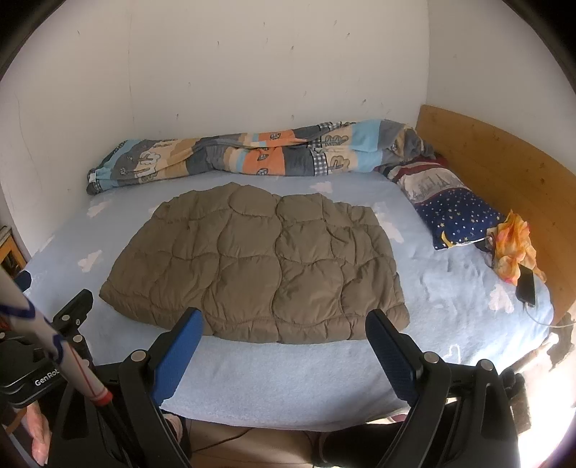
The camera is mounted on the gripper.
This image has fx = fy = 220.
- the point at column 212, row 129 rearward offset from the bed at column 288, row 378: 88.8 cm
- the point at column 309, row 362 compared to the point at column 325, row 229, nearer: the point at column 309, row 362
- real distance the bed at column 288, row 378 to the point at column 382, row 158: 90.4 cm
- camera depth of the point at column 382, row 158: 83.6 cm
- Euclidean the point at column 453, row 124–the point at column 212, row 129: 139.4 cm
- d(the point at column 387, row 108, the point at column 325, row 229): 122.6 cm
